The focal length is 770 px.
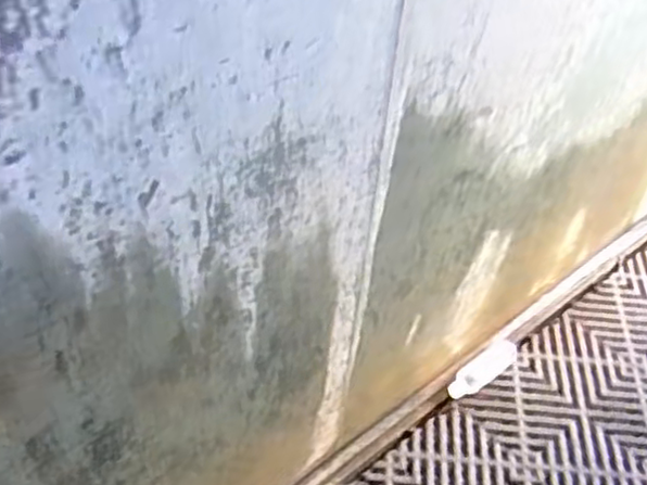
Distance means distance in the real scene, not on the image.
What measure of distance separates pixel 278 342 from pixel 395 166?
290mm

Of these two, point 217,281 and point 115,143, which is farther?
point 217,281

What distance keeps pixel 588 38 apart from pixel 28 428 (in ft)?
3.08

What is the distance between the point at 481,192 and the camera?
1.21 m

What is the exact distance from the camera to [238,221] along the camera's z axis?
83.6 centimetres

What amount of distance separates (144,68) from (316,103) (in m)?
0.22

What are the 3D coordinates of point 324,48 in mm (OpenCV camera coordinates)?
(1, -193, 762)

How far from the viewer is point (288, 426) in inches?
48.84

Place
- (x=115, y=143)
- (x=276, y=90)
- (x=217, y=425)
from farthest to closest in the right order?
(x=217, y=425), (x=276, y=90), (x=115, y=143)

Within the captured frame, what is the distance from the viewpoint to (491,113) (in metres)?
1.07

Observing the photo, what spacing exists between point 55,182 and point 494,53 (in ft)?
1.97

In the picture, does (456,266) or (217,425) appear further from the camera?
(456,266)

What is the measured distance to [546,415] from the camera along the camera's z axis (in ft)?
5.13

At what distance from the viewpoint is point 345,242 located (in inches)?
39.93

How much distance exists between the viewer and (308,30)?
73.8cm

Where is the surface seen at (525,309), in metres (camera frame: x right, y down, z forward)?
(0.448, 0.149, 1.694)

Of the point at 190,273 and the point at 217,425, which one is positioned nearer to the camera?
the point at 190,273

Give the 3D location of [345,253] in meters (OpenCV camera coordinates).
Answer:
(0.030, 0.015, 1.030)

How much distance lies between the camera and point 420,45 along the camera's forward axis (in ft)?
2.88

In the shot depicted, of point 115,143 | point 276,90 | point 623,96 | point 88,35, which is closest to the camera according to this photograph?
point 88,35

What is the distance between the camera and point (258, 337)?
3.330 feet

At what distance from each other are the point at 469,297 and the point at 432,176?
1.402 feet

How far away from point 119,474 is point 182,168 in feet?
1.48
